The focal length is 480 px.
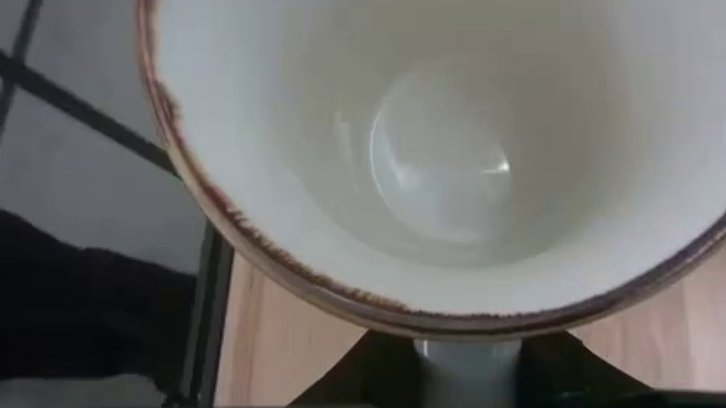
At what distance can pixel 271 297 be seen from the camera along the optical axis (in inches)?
10.33

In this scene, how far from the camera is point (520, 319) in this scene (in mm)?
54

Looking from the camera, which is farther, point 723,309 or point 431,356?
point 723,309

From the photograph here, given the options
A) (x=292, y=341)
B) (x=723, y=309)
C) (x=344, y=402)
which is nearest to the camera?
(x=344, y=402)

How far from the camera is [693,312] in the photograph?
19.8 cm

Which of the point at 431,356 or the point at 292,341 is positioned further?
the point at 292,341

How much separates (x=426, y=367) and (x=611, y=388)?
0.086ft

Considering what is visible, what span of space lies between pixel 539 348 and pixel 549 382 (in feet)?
0.035

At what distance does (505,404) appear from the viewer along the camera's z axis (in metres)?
0.070

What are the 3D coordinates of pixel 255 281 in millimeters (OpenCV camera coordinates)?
(-60, 44, 269)

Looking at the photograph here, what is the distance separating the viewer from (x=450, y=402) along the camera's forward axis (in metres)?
0.070

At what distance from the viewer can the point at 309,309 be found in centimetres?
25.4

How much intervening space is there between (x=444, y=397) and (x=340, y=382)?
18 millimetres

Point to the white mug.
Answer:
(469, 135)

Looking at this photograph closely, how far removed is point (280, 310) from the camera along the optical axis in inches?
10.18

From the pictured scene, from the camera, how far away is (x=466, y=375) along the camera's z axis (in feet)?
0.231

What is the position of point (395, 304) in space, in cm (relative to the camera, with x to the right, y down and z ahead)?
(0.4, 1.3, 5.8)

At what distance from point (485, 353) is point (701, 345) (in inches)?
7.18
